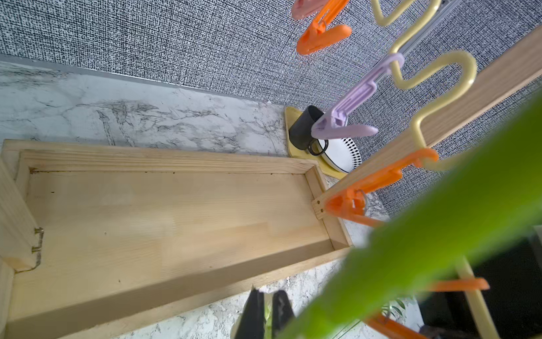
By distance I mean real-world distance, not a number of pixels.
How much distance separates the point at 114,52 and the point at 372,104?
0.813 metres

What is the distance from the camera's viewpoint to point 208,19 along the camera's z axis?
47.2 cm

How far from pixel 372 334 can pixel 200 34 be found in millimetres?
717

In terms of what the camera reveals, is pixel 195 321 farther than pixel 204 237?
No

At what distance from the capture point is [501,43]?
23.92 inches

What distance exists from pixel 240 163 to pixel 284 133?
24.2cm

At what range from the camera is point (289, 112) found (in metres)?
0.714

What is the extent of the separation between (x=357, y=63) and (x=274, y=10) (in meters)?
0.389

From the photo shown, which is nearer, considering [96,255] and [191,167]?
[96,255]

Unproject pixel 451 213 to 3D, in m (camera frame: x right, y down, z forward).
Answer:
(0.034, 0.008, 0.042)

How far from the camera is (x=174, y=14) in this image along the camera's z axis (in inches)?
17.25

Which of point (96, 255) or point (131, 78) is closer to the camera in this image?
point (96, 255)

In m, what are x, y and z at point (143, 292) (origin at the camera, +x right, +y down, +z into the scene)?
(-0.175, 0.158, 0.294)

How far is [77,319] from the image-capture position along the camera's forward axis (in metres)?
0.247

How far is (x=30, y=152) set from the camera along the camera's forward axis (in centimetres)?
27.0

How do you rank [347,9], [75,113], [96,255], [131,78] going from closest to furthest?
[96,255], [75,113], [131,78], [347,9]

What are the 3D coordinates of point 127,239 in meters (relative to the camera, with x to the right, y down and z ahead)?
(-0.210, 0.096, 0.313)

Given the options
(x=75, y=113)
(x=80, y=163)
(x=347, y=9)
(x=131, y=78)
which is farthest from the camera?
(x=347, y=9)

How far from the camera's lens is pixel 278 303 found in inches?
3.28

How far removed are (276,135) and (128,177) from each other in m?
0.390

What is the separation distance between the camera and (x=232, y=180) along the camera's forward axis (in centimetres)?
47.0

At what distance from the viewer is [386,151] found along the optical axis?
1.400ft

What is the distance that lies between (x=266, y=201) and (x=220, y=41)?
14.38 inches
